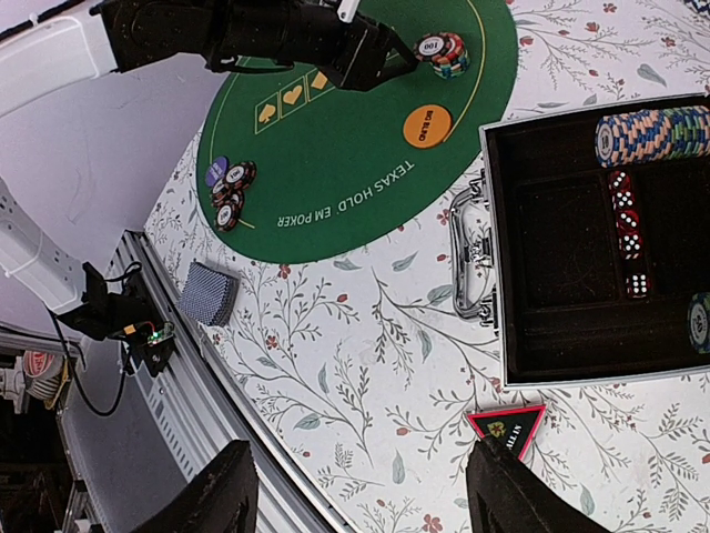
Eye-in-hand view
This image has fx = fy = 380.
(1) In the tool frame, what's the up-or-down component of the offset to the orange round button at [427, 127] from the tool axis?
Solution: About 6.1 centimetres up.
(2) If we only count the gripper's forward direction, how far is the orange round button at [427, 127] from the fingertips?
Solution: It's 30.3 centimetres.
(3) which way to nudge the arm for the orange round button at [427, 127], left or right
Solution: Pretty sure it's right.
